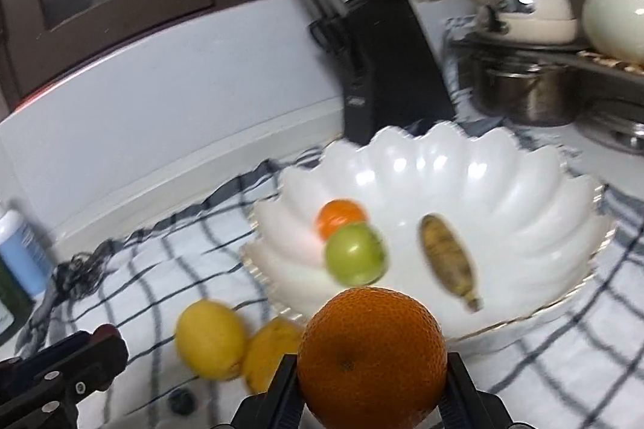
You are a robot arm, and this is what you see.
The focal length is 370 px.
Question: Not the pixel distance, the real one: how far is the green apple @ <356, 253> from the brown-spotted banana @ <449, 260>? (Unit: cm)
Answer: I'd say 6.9 cm.

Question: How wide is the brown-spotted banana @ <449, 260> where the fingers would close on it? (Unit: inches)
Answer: About 1.2 in, judging by the image.

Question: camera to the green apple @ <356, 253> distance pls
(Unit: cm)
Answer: 27.4 cm.

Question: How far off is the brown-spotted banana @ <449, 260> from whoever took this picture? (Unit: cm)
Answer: Estimated at 27.2 cm.

